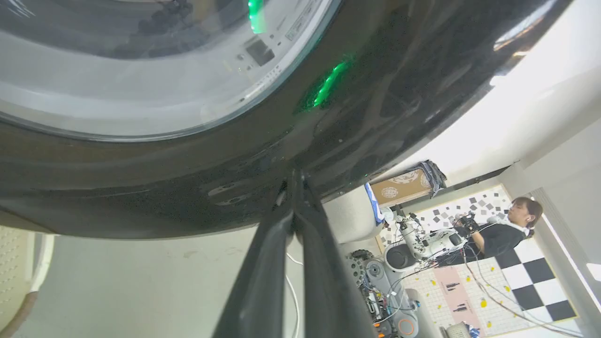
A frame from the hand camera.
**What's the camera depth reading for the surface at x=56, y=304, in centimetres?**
36.6 centimetres

